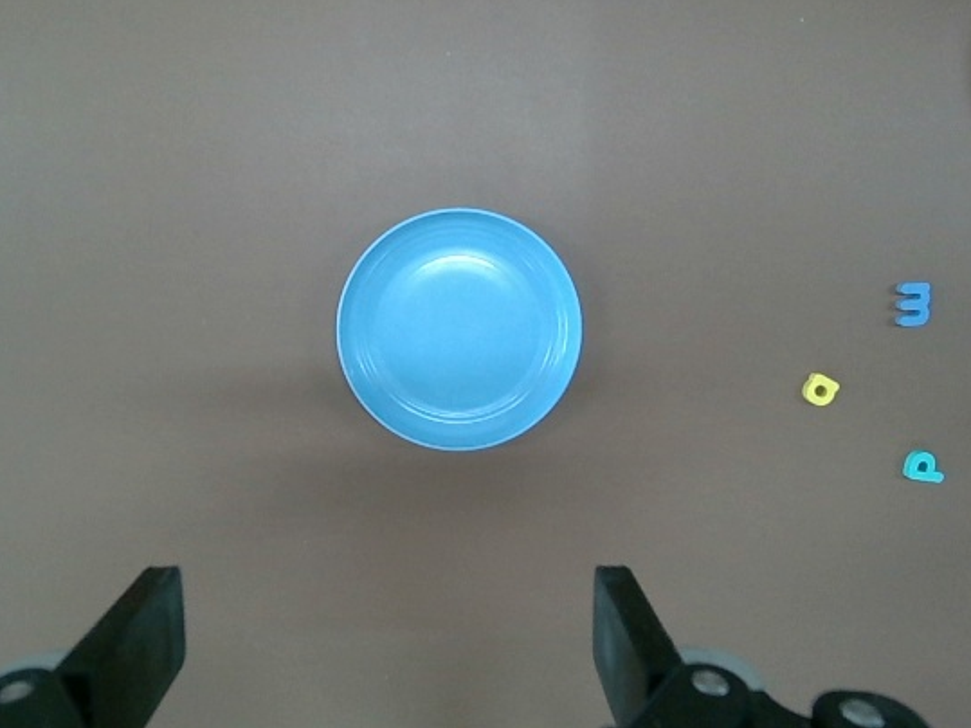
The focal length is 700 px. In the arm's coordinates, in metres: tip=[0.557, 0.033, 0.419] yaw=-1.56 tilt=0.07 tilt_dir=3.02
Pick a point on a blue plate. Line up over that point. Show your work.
Blue plate: at (458, 314)
Where the gripper would land: (426, 315)
Offset right in the picture ≈ 0.026 m
Offset up in the picture ≈ 0.001 m
Picture right, in the arm's axes = (cos(yaw), sin(yaw)) = (cos(-1.56), sin(-1.56)) = (0.011, -1.000)
Picture up, in the arm's axes = (-sin(yaw), cos(yaw)) = (1.000, 0.011)
Move = offset right × picture right + offset up × picture up = 0.026 × (0.011, -1.000) + 0.001 × (1.000, 0.011) = (0.001, -0.026) m
Goal = tip + move = (0.557, 0.033) + (0.001, -0.026) = (0.558, 0.007) m
Length of the move = √(0.001² + (-0.026)²) = 0.026 m
Lined up before moving (within 0.02 m)? 0.026 ≥ 0.02, so no
